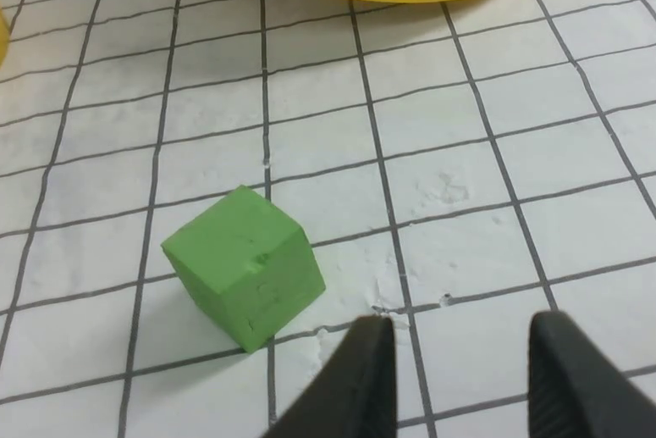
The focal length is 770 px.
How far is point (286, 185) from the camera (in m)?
0.319
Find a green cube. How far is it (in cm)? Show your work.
Position in the image: (239, 254)
Edge pixels: (206, 210), (291, 319)
Size in pixels = √((291 − 206)² + (319 − 210)²) = 138 px
Physical size ≈ 4.7 cm
Depth = focal length × physical size ÷ size in pixels = 770 × 4.7 ÷ 138 = 26.2 cm
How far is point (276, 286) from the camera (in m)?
0.252
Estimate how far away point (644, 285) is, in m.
0.261
